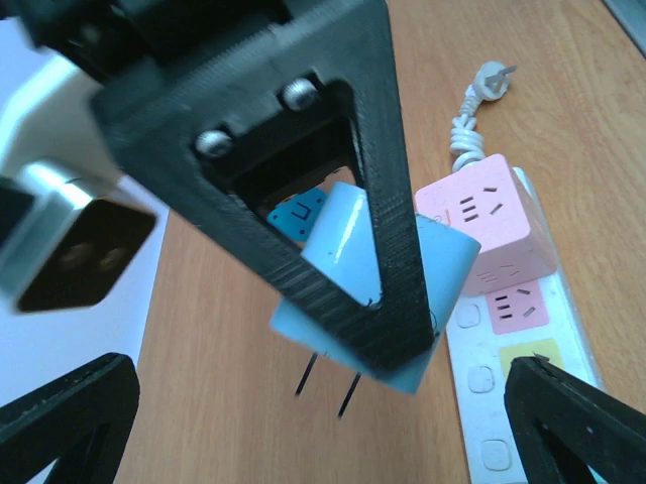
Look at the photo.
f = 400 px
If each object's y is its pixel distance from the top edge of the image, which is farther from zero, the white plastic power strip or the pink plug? The white plastic power strip
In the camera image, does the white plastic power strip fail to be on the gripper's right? No
